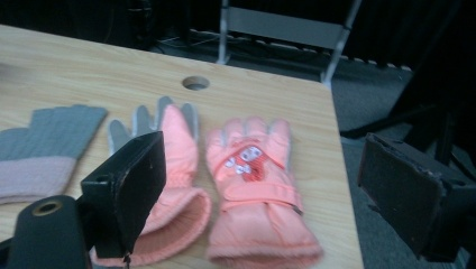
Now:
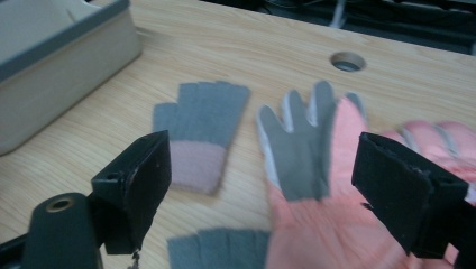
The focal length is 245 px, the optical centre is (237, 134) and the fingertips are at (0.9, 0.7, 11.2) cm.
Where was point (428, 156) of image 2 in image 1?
[230, 138]
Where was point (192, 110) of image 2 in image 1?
[44, 131]
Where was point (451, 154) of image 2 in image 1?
[244, 134]
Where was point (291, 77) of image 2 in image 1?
[147, 98]
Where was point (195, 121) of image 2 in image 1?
[45, 141]
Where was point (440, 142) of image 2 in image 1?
[240, 129]
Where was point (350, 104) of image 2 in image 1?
[173, 108]
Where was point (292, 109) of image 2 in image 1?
[138, 119]
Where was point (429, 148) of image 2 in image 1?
[232, 133]
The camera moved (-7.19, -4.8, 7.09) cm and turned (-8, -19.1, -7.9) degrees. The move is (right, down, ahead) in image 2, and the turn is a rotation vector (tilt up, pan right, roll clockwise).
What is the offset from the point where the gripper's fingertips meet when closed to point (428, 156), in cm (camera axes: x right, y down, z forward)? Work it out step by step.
Match in image 1: (230, 138)
Lens distortion: small
Corrected for the turn = (230, 138) rotated by (8, 19.1, 7.9) degrees = (316, 108)
Disparity in x = 316 - 428 = -112 px
Pixels from centre = 316 - 237 = 79 px
Depth = (focal length × move right - pixels from centre × move ahead) / disparity = (245 × (-7.19) - 79 × 7.09) / (-112) = (-1761.55 - 560.11) / (-112) = -2321.66 / (-112) = 20.7 cm
Right of the camera ≈ 16.3 cm
Down from the camera ≈ 1.9 cm
From the fingertips = (right, down, depth) - fingertips = (16.3, 1.9, 20.7) - (0.9, 0.7, 11.2) = (15.4, 1.2, 9.5) cm
Between the fingers? no
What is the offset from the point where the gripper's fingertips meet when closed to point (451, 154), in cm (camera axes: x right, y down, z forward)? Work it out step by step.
Match in image 1: (244, 134)
Lens distortion: small
Corrected for the turn = (244, 134) rotated by (8, 19.1, 7.9) degrees = (333, 105)
Disparity in x = 333 - 451 = -118 px
Pixels from centre = 333 - 237 = 96 px
Depth = (focal length × move right - pixels from centre × move ahead) / disparity = (245 × (-7.19) - 96 × 7.09) / (-118) = (-1761.55 - 680.64) / (-118) = -2442.19 / (-118) = 20.7 cm
Right of the camera ≈ 18.3 cm
Down from the camera ≈ 1.7 cm
From the fingertips = (right, down, depth) - fingertips = (18.3, 1.7, 20.7) - (0.9, 0.7, 11.2) = (17.4, 1.0, 9.5) cm
Between the fingers? no
